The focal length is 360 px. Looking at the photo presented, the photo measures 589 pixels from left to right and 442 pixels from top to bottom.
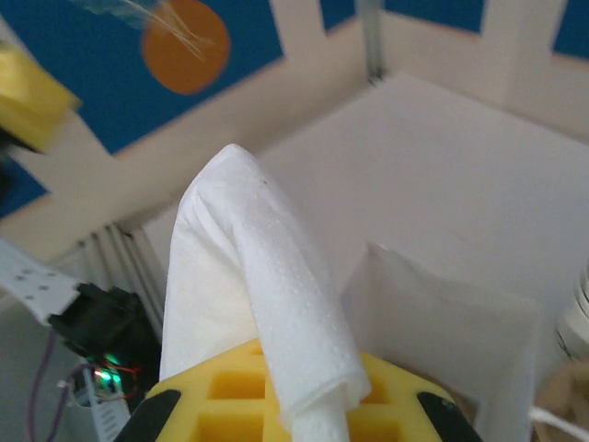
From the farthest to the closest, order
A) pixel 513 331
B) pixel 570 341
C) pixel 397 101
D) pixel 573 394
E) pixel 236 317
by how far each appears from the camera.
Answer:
1. pixel 397 101
2. pixel 570 341
3. pixel 573 394
4. pixel 513 331
5. pixel 236 317

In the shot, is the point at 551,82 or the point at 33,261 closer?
the point at 33,261

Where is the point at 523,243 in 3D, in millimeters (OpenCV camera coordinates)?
(331, 32, 515)

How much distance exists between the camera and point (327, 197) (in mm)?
664

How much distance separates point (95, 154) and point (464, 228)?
0.651 meters

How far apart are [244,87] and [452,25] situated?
42.7 cm

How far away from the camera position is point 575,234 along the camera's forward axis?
506mm

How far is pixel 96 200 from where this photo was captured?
0.714m

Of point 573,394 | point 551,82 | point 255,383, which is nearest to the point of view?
point 255,383

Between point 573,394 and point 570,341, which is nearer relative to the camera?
point 573,394

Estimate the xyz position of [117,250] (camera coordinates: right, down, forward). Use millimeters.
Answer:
(-340, 58, 698)

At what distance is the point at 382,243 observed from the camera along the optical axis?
571mm

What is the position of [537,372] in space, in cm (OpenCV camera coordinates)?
(27.9, 17.3, 40.9)

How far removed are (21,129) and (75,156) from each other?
551mm

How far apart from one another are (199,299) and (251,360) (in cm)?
3.2

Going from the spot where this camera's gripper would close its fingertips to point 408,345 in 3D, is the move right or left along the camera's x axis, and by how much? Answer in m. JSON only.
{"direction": "right", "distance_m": 0.109}

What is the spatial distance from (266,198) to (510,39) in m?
0.720

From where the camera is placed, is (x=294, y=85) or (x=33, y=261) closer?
(x=33, y=261)

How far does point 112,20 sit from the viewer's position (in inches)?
22.34

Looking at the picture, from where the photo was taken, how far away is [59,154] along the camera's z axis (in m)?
0.629

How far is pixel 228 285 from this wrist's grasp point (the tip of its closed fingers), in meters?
0.025

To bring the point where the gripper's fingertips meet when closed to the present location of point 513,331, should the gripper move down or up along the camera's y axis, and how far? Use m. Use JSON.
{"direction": "down", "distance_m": 0.030}

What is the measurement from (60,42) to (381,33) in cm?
67.0

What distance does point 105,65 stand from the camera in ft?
1.951

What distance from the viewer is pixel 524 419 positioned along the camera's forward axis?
0.602ft

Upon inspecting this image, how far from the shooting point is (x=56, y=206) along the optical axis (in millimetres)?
676

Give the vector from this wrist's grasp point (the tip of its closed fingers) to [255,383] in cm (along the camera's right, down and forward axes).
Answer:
(-0.9, -0.1, -2.2)
